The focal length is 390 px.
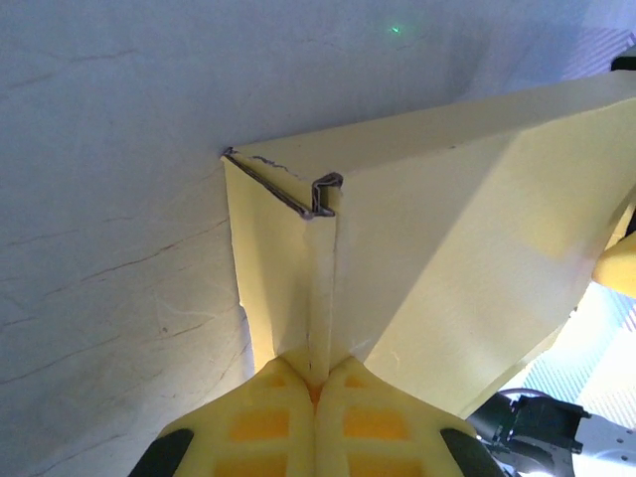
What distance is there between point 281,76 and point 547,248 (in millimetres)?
116

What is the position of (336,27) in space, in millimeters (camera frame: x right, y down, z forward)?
(5, -48, 87)

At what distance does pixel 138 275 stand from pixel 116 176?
20mm

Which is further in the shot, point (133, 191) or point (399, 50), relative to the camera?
point (399, 50)

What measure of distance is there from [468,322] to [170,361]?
94 millimetres

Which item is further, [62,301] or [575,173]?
[575,173]

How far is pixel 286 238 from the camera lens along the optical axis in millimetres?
70

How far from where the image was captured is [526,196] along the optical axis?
11.0 centimetres

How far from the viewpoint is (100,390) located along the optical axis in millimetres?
77

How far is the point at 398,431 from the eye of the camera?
0.067m

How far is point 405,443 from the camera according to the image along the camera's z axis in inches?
2.37

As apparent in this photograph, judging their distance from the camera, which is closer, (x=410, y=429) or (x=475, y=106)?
(x=410, y=429)

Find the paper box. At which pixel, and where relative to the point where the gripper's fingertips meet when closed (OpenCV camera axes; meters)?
[447,248], offset (0.033, -0.033, 0.003)

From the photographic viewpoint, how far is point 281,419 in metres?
0.068

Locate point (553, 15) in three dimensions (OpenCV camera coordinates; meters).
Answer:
(0.130, -0.121, 0.209)

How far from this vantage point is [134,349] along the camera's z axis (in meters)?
0.079

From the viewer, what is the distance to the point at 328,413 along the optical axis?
0.223 feet

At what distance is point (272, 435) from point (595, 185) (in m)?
0.143
